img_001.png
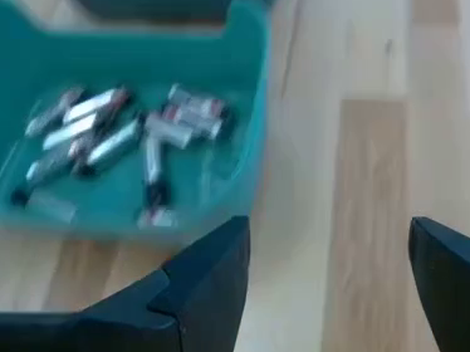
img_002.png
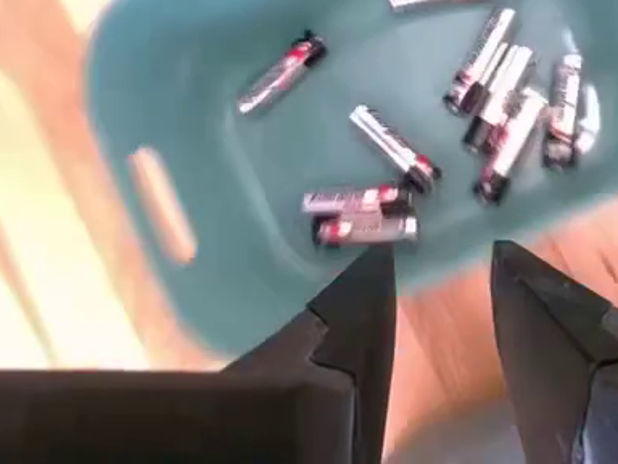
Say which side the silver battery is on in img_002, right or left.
right
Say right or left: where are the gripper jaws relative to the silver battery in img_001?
right
